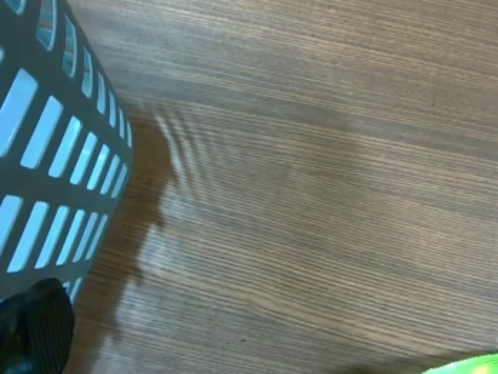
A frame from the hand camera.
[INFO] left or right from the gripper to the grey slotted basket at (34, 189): left
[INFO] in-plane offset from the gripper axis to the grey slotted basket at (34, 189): 10.2 centimetres to the left, 2.3 centimetres down
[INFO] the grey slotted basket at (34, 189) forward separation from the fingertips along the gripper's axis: 7.9 centimetres
